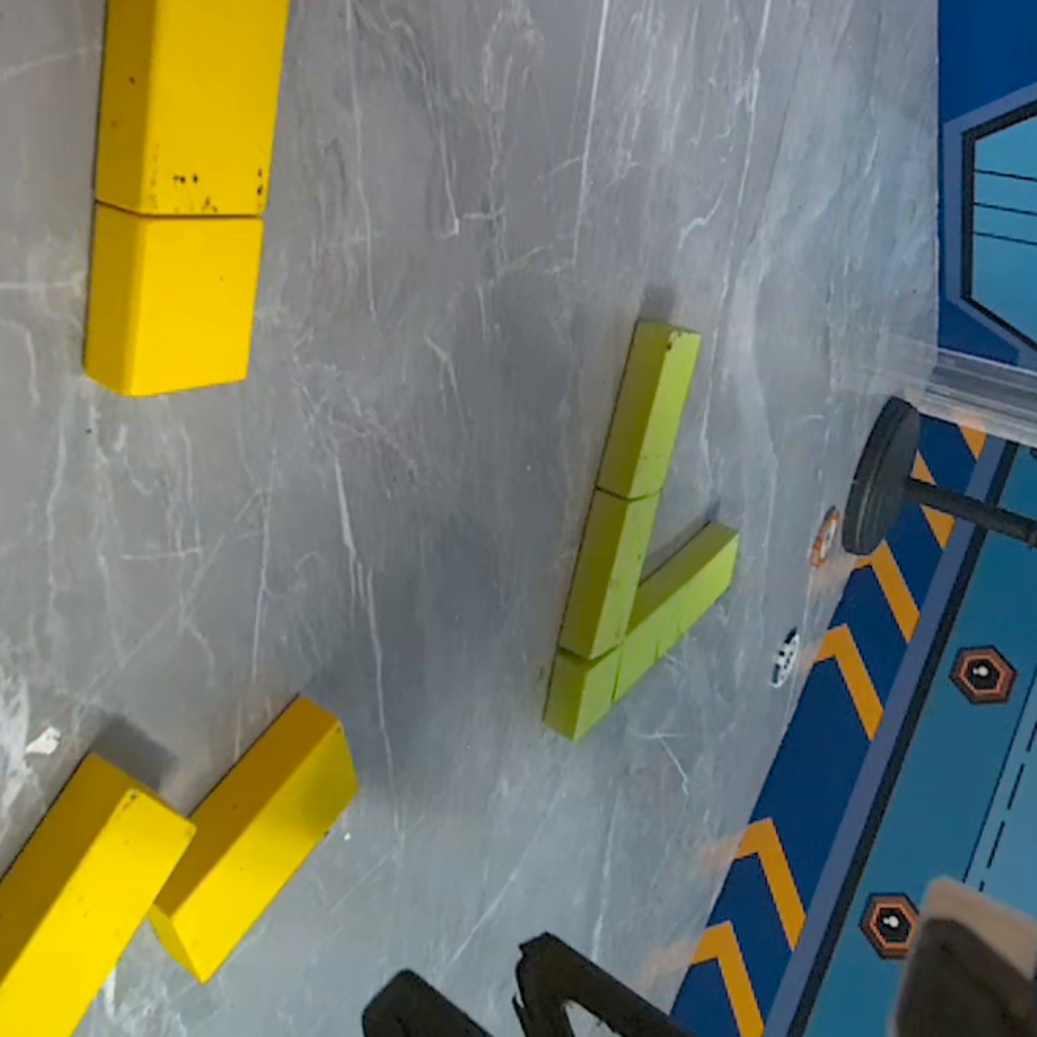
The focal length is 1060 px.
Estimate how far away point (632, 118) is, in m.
0.339
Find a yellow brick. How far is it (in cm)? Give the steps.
Location: (173, 278)
Edges: (164, 391), (179, 219)
Span in pixels = √((179 − 164)² + (391 − 219)²) = 173 px
Physical span ≈ 2.9 cm
Distance = focal length × physical span ÷ span in pixels = 1060 × 2.9 ÷ 173 = 17.8 cm
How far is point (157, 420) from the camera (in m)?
0.213
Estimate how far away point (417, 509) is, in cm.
29.9
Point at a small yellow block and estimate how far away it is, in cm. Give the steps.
Location: (613, 553)
Edges: (587, 655), (627, 498)
Span in pixels = √((627 − 587)² + (655 − 498)²) = 162 px
Physical span ≈ 5.8 cm
Distance = focal length × physical span ÷ span in pixels = 1060 × 5.8 ÷ 162 = 38.0 cm
